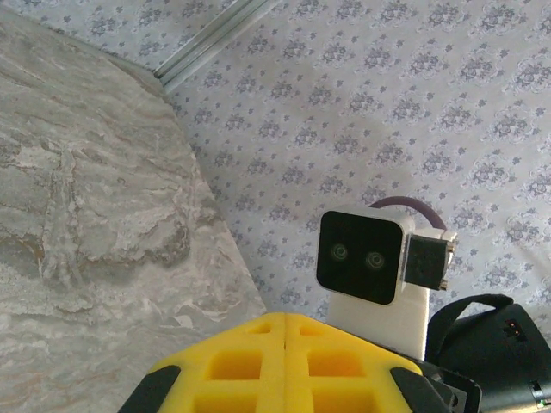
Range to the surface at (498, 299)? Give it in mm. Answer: Approx. 180 mm
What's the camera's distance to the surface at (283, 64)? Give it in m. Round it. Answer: Approx. 0.70 m
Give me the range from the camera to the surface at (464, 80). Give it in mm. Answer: Approx. 595 mm
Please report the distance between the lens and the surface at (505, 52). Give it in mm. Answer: Approx. 572 mm
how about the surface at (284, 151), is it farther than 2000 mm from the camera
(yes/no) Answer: No
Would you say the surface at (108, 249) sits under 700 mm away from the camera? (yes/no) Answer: Yes
